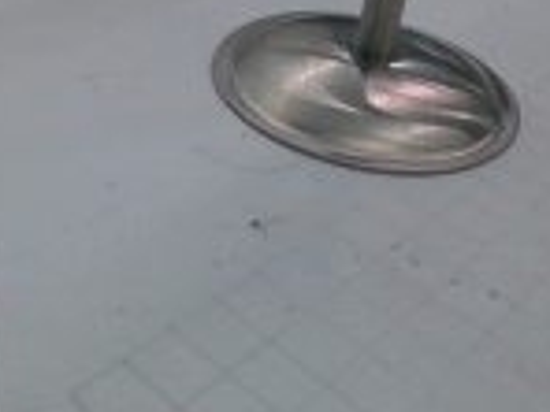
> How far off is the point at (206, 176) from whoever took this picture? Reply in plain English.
32.1 cm from the camera.
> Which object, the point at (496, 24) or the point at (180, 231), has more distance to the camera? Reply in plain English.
The point at (496, 24), by depth.
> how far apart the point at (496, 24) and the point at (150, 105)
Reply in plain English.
I get 23.6 cm.
